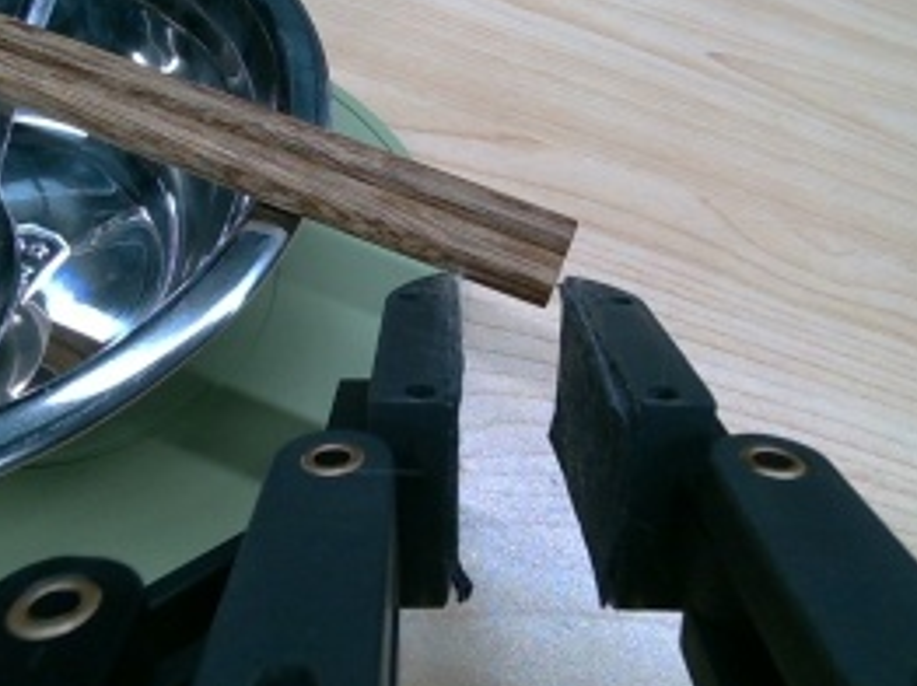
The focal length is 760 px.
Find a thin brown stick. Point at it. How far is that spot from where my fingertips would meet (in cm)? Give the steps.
Where the fingertips would meet: pixel (506, 362), depth ~ 11.2 cm
Thin brown stick: pixel (400, 204), depth ~ 9.3 cm
Ahead = object depth - fingertip depth = 9.3 - 11.2 = -1.9 cm
Right of the fingertips ~ -1.4 cm
Down from the fingertips ~ -2.0 cm
Straight-line distance = sqrt(ahead**2 + right**2 + down**2) = sqrt((-1.9)**2 + (-1.4)**2 + (-2.0)**2) = 3.1 cm
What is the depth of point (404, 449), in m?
0.08
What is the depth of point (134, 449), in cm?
13.4
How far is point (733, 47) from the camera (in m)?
0.23
